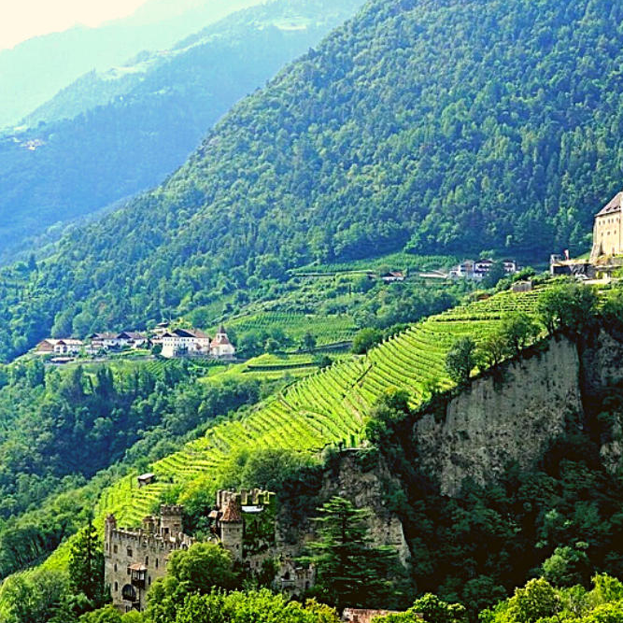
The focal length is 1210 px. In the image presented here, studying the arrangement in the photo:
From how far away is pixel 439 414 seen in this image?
2579 inches

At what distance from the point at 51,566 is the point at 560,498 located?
88.3ft

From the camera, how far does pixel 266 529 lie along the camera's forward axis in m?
52.7

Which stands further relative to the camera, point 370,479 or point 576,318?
point 576,318

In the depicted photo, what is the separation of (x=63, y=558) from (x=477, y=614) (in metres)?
22.1

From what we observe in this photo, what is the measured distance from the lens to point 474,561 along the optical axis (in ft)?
196

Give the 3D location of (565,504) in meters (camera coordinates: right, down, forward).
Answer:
(13.49, 10.27, 63.53)

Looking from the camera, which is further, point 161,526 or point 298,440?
point 298,440

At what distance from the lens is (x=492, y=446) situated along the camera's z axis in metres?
66.7

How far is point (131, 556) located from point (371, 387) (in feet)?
75.8

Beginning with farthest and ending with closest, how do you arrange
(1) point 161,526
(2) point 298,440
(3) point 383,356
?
(3) point 383,356
(2) point 298,440
(1) point 161,526

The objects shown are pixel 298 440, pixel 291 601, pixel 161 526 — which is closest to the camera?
pixel 291 601

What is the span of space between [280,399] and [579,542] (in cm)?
2599

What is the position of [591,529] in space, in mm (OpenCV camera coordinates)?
(14352, 11147, 61166)

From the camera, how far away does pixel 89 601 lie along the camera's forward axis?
176 feet

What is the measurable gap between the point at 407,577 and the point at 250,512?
9226 mm

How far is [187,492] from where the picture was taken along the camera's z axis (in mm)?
57718

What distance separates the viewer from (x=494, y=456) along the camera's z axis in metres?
66.6

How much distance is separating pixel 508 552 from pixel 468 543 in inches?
82.1

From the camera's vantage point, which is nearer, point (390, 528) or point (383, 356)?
point (390, 528)

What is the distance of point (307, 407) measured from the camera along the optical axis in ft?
239

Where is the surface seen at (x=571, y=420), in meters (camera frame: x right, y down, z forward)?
(15.09, 6.35, 69.71)

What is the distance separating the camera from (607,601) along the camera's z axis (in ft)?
152
